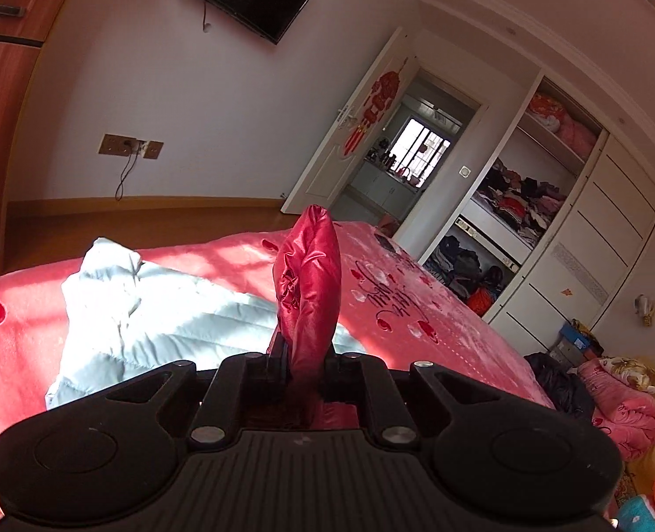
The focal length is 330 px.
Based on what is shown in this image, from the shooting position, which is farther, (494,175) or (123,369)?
(494,175)

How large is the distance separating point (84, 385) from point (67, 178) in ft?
4.145

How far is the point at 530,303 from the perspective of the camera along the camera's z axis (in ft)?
7.777

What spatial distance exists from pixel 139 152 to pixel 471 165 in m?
2.538

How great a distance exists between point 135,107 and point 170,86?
0.613 feet

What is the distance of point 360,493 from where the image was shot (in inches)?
1.90

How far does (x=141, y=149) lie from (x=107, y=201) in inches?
11.78

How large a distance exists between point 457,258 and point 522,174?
105.8 centimetres

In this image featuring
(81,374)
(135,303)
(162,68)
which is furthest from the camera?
(162,68)

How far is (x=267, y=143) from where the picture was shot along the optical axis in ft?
6.786

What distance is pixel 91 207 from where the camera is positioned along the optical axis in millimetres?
1212

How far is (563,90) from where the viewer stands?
1.941 m

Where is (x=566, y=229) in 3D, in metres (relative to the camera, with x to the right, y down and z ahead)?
(1.990, -0.295, 2.179)

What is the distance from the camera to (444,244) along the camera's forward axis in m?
2.729

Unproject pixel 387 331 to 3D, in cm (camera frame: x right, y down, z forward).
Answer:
(14.3, 15.5, 75.8)

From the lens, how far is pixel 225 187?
2.013 metres

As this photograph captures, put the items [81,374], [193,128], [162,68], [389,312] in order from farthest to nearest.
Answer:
[193,128] → [162,68] → [389,312] → [81,374]

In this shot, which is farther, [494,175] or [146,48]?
[494,175]

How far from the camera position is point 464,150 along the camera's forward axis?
2786 mm

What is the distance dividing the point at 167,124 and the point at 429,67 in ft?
8.907

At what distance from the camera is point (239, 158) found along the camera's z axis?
6.366ft

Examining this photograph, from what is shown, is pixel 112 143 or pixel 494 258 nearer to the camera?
pixel 112 143

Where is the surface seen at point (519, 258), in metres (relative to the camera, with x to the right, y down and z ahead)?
(1.613, -0.064, 2.414)
